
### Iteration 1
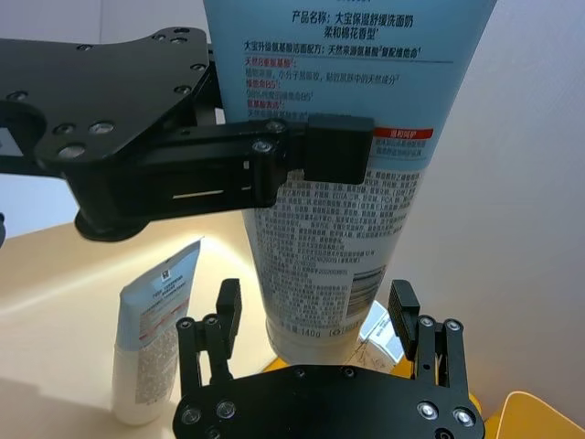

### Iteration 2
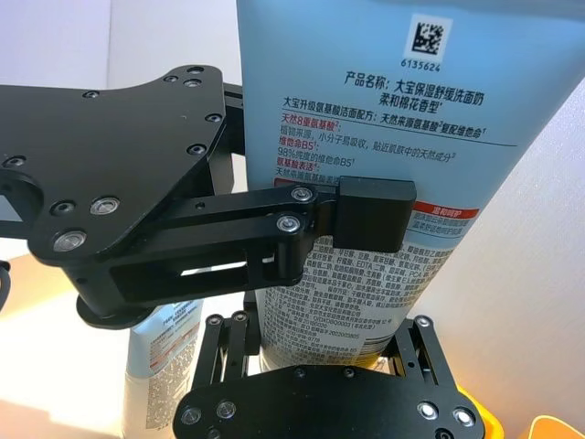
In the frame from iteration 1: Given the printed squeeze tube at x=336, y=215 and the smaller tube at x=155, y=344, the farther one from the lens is the smaller tube.
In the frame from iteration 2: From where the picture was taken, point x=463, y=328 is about 0.360 m away.
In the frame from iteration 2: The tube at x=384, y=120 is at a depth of 0.071 m.
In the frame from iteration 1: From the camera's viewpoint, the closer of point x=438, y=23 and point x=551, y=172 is point x=438, y=23.
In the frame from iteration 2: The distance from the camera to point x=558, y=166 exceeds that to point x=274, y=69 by 0.210 m.
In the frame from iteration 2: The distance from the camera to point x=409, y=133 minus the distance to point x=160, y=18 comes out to -0.448 m.
